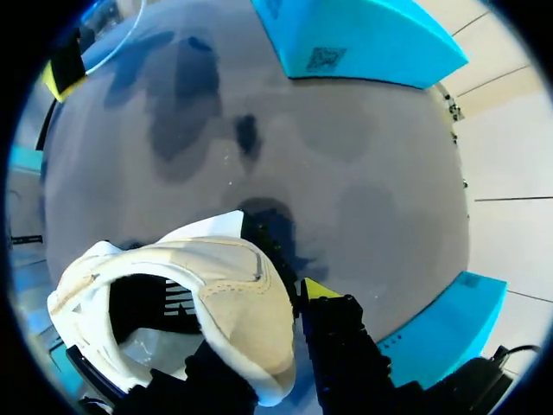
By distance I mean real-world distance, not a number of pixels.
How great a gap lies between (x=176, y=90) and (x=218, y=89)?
6.1cm

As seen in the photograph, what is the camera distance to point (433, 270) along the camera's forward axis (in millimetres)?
231

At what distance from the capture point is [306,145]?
0.191 m

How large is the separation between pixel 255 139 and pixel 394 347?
1.146 feet

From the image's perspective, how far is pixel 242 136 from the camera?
179 millimetres

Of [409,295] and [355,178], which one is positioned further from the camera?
[409,295]

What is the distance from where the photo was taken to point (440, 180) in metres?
0.231

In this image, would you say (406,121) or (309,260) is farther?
(406,121)

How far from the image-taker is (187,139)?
0.168 meters

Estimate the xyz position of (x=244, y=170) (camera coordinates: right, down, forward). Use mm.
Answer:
(-46, -43, 180)

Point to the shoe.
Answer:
(229, 298)

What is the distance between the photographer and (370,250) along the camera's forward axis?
20.6 cm

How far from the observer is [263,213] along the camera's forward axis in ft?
0.605

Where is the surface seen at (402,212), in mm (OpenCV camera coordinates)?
(154, 0, 214)

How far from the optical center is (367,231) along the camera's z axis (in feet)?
0.671

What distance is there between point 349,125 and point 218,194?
6.84 inches

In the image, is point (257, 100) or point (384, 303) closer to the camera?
point (257, 100)

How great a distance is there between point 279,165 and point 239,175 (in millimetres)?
42
